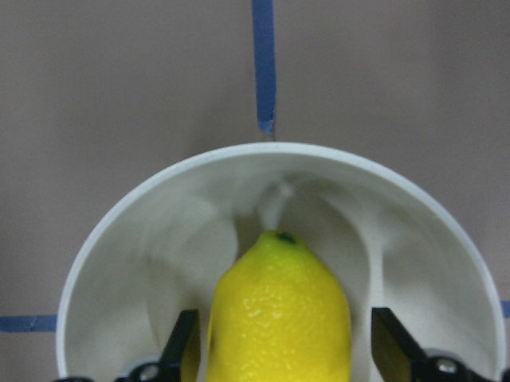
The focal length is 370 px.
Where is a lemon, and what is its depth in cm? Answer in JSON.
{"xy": [280, 321], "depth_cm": 13.5}
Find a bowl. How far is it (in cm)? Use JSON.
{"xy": [153, 260], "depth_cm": 16.4}
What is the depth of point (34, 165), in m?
0.192
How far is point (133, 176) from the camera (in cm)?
18.9
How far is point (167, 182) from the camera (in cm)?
11.9
